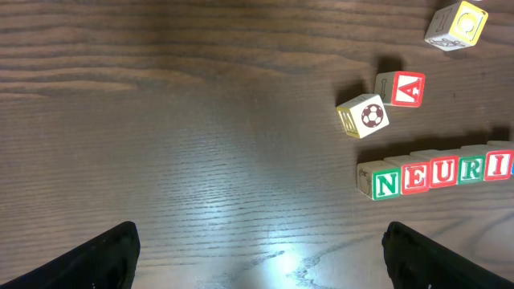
Q: I need the approach-axis distance from the fingertips to the red-lettered cube @ (x=398, y=84). I need it in mm.
A: 160 mm
Q: Left/right offset of the red-lettered cube @ (x=398, y=84) with respect to the end effector in mm?
A: Right: 125 mm
Q: In the robot's wrist image, does the tool tip move up or down to aim at the red-lettered cube @ (x=398, y=84)?
A: Up
